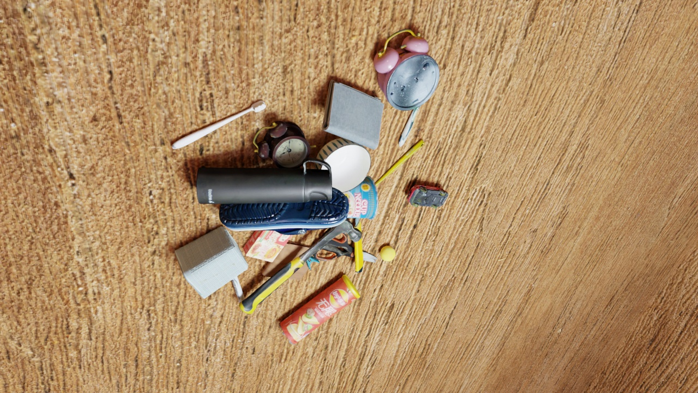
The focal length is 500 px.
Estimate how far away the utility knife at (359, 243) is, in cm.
123.2
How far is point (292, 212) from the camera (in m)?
0.951
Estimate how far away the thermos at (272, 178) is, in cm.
92.3
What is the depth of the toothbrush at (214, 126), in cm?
88.6
